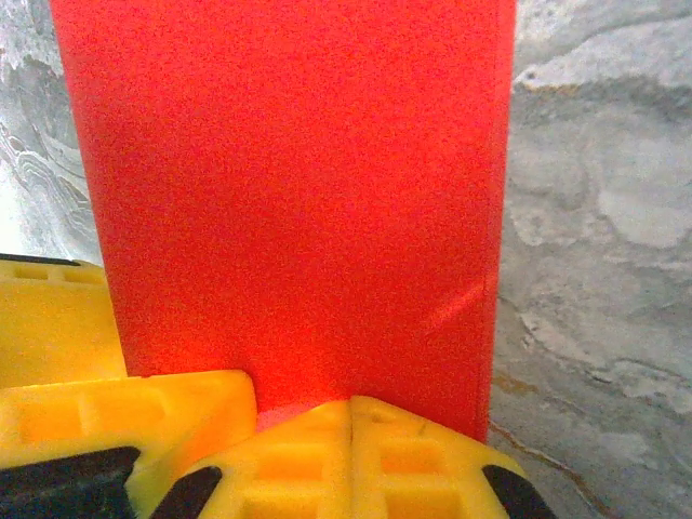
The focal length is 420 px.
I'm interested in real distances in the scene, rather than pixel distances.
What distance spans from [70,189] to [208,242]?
10.0 cm

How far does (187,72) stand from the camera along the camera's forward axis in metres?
0.084

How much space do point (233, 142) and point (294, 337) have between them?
0.042 metres

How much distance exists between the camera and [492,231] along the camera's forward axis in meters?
0.066

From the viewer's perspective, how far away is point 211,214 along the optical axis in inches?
3.53

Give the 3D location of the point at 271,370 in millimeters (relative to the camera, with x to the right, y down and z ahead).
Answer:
(-17, 25, 94)

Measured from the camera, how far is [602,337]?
6.1 centimetres

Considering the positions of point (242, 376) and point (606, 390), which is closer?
point (606, 390)

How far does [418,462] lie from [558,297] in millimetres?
36

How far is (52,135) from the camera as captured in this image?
0.507 ft

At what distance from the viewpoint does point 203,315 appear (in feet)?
0.319

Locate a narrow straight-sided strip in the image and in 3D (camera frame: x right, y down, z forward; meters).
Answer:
(293, 195), at (-0.010, -0.013, 0.082)

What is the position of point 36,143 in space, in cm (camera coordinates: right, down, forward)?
(-12.3, -4.6, 16.5)

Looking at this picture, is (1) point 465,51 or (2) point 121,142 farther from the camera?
(2) point 121,142

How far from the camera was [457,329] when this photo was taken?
0.073m

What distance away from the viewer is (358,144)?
2.88 inches

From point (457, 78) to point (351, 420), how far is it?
0.061 metres
